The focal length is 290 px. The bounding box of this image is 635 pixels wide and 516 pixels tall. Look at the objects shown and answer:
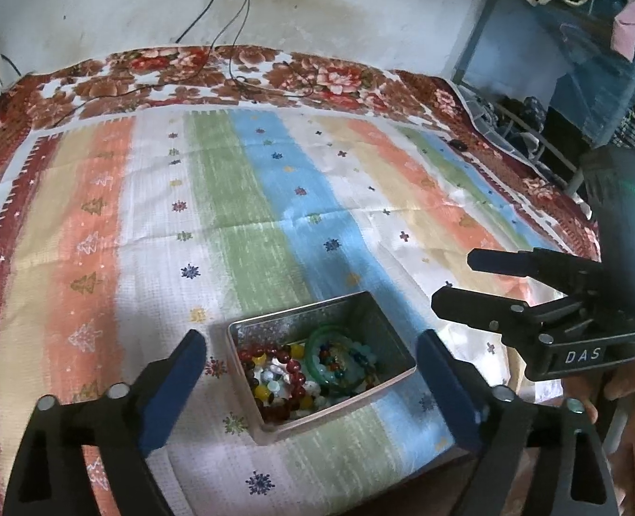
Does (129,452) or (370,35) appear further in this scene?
(370,35)

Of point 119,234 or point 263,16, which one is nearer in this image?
point 119,234

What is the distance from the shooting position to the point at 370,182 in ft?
1.755

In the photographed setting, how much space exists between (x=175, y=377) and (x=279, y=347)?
0.657ft

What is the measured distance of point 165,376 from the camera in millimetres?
79

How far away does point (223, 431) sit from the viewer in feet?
0.674

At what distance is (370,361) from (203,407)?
0.541 ft

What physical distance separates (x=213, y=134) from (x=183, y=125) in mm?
78

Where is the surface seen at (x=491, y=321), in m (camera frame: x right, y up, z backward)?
(0.084, -0.030, -0.119)

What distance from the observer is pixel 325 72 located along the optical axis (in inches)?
34.58

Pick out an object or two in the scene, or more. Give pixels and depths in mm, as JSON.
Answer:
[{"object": "tin", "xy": [259, 327], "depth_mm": 235}, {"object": "jewelry", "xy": [315, 372], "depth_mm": 258}, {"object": "bed", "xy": [259, 210], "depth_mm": 408}]

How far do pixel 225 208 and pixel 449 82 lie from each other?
1.335 metres

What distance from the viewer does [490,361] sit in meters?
0.324

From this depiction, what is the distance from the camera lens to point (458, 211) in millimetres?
568

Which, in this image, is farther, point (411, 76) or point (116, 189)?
point (411, 76)

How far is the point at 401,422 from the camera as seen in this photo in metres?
0.249

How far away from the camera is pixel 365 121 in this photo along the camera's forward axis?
78.7 centimetres

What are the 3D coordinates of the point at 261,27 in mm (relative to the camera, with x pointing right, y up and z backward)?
(-200, 851, -799)
